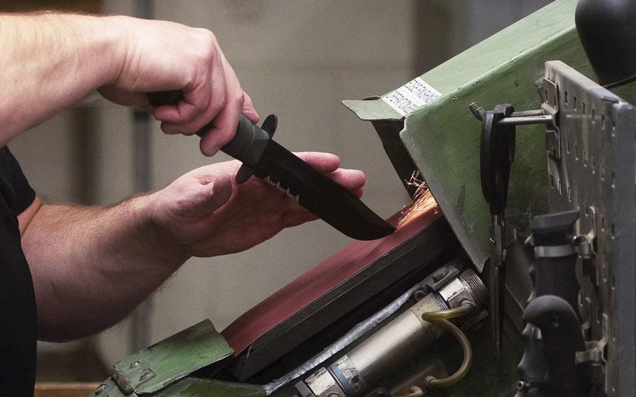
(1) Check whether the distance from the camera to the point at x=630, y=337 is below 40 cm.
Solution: no
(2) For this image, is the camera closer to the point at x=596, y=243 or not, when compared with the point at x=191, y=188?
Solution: yes
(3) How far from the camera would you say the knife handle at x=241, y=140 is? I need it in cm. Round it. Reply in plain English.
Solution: The z-distance from the camera to the knife handle at x=241, y=140 is 117 cm.
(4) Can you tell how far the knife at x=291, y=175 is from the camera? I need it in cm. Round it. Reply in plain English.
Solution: The image puts the knife at x=291, y=175 at a depth of 122 cm.
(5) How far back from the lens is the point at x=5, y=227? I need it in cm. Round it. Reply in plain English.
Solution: Relative to the camera, the point at x=5, y=227 sits at a depth of 132 cm.
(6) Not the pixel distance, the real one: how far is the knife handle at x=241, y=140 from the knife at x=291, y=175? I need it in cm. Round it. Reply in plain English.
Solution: In the real scene, the knife handle at x=241, y=140 and the knife at x=291, y=175 are separated by 8 cm, point to point.
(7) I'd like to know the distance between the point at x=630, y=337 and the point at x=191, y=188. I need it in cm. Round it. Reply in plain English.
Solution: Measured point to point, the point at x=630, y=337 and the point at x=191, y=188 are 62 cm apart.
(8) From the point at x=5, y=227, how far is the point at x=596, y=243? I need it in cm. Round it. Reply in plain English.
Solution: A string stretched from the point at x=5, y=227 to the point at x=596, y=243 would measure 70 cm.
